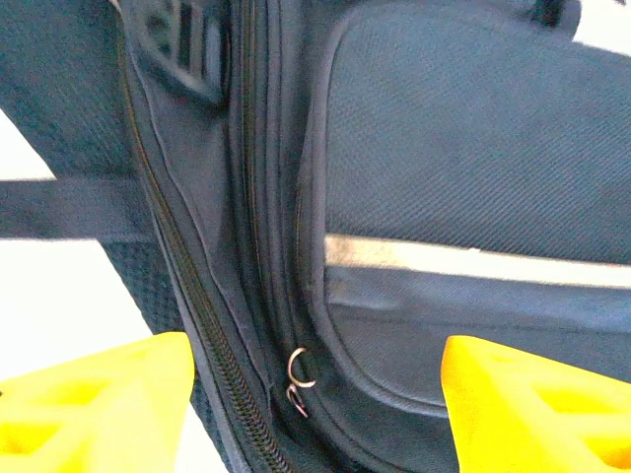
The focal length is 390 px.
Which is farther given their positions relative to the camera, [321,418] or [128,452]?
[321,418]

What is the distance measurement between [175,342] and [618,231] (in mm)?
183

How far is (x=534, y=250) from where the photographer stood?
0.502 ft

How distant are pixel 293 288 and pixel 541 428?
9.0cm

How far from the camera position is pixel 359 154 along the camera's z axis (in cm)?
13.3

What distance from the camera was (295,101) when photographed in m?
0.137

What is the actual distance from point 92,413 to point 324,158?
9.6cm

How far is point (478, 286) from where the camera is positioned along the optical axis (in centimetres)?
14.6

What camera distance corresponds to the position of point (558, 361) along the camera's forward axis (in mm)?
146

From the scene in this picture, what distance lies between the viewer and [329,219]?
130 millimetres

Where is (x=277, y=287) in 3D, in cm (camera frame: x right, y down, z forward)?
(-1.3, 1.8, 13.5)

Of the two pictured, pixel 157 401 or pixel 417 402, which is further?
pixel 417 402

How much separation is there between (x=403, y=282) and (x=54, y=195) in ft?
0.430

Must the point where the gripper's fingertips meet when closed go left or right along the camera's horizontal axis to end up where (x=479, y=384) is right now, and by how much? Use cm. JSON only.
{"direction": "right", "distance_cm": 3.2}

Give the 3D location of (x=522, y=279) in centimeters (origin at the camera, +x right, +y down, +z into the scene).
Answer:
(8.1, 1.7, 15.0)

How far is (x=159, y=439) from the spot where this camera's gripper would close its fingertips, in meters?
0.039

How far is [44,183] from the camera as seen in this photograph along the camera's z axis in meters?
0.139

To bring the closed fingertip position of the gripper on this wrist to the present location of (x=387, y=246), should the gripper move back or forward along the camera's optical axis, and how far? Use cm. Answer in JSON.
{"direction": "forward", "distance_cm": 4.0}

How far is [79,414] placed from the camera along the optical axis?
0.194 ft

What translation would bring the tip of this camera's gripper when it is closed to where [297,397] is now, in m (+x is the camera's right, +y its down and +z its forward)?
(-0.007, 0.029, 0.042)

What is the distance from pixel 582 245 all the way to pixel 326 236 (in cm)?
11.2

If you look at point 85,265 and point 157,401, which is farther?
point 85,265

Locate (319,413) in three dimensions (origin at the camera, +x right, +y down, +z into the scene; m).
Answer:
(0.002, 0.063, 0.135)

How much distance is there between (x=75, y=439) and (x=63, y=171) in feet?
0.390

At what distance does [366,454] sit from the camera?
0.139 metres
